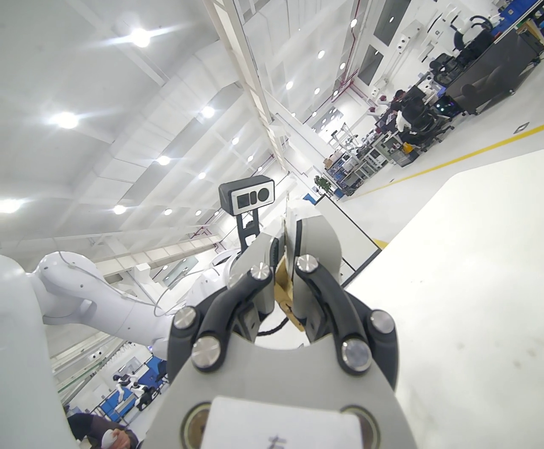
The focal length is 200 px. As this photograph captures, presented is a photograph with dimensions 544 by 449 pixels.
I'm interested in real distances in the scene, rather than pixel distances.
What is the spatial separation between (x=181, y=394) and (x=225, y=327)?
0.021 meters

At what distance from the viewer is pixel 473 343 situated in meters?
0.210

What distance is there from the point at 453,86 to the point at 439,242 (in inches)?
159.65

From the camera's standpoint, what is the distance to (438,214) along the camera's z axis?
0.492 metres

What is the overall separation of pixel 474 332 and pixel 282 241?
0.283 meters

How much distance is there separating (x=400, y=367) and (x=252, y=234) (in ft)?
0.911

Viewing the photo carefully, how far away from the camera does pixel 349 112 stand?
20.806ft

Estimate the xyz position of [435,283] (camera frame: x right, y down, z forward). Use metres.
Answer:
(0.277, 0.124, 0.335)

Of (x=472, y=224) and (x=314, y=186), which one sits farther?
(x=314, y=186)

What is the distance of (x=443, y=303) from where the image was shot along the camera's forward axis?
0.290m

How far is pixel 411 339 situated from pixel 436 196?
17.80 inches

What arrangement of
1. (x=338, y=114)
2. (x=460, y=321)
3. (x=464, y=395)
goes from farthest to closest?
(x=338, y=114) → (x=460, y=321) → (x=464, y=395)

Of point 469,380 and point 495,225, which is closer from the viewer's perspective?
point 469,380

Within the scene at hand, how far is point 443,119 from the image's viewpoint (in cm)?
370.5

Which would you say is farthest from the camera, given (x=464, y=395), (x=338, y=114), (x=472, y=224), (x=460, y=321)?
(x=338, y=114)

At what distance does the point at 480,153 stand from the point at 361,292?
2.605 m

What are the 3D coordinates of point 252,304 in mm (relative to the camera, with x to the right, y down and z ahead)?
(-9, 38, 82)

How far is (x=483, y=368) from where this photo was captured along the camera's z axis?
18.2cm

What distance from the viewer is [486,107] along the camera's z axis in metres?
2.883

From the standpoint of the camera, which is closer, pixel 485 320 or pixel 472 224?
pixel 485 320

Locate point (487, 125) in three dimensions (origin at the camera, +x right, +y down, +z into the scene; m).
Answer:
(2.713, -1.097, 2.391)

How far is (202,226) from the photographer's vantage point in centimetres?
693.6

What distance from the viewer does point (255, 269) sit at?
0.281 ft
